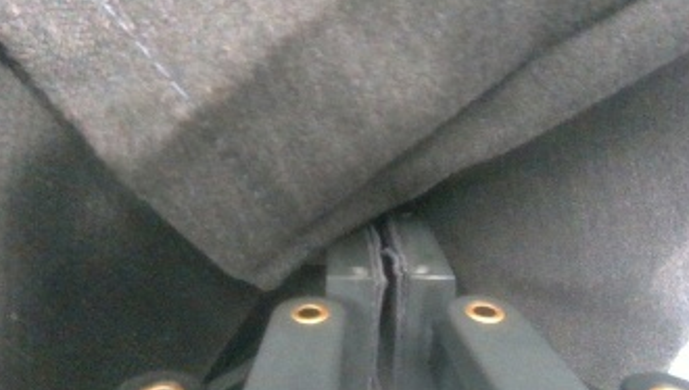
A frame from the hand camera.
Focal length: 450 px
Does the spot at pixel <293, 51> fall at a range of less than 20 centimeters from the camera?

yes

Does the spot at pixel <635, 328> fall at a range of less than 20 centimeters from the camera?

yes

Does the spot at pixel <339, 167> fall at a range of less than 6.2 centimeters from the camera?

no

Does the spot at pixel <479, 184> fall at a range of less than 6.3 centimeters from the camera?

no

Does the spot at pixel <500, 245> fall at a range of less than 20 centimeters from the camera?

yes

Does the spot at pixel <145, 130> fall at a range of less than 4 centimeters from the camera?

no

